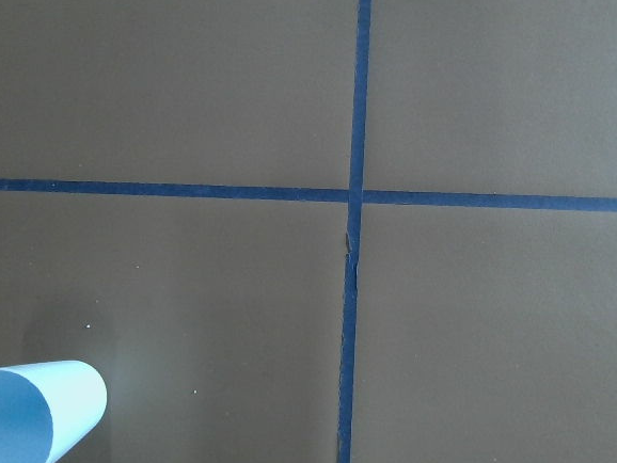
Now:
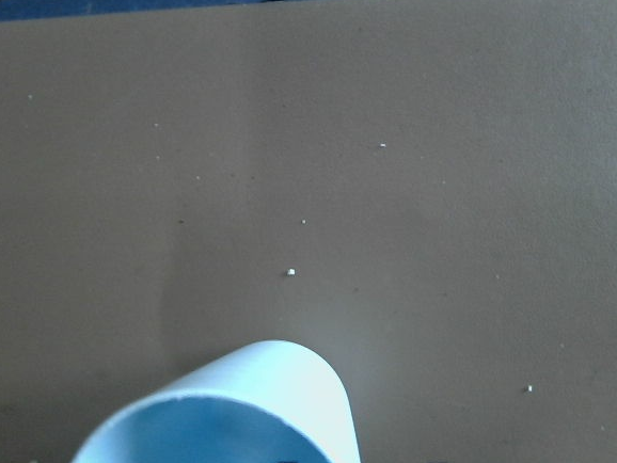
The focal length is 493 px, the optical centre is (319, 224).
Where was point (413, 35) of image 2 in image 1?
[156, 215]
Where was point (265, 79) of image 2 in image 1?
[86, 229]
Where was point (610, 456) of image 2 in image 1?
[233, 428]
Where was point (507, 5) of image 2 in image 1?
[199, 205]
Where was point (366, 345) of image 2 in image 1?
[122, 365]
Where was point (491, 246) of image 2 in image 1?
[184, 319]
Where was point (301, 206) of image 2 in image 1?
[97, 293]
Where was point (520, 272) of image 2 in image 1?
[196, 333]
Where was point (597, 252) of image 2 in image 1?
[232, 325]
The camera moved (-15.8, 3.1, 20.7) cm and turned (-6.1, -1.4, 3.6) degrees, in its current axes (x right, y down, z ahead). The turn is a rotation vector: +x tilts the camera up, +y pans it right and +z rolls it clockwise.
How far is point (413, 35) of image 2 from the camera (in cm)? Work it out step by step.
In image 1: (156, 215)
Lens distortion: small
Corrected for the turn = (156, 215) rotated by (6.1, 1.4, -3.6) degrees = (166, 172)
Parallax in x = 166 − 413 = -247 px
Pixels from centre = 166 − 319 = -153 px
Depth = (focal length × move right − pixels from centre × move ahead) ÷ parallax = (493 × (-15.8) − (-153) × 20.7) ÷ (-247) = (-7789.4 − (-3167.1)) ÷ (-247) = -4622.3 ÷ (-247) = 18.7 cm
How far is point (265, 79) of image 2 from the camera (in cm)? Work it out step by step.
In image 1: (86, 229)
Lens distortion: small
Corrected for the turn = (86, 229) rotated by (6.1, 1.4, -3.6) degrees = (99, 191)
Parallax in x = 99 − 265 = -166 px
Pixels from centre = 99 − 319 = -220 px
Depth = (focal length × move right − pixels from centre × move ahead) ÷ parallax = (493 × (-15.8) − (-220) × 20.7) ÷ (-166) = (-7789.4 − (-4554)) ÷ (-166) = -3235.4 ÷ (-166) = 19.5 cm
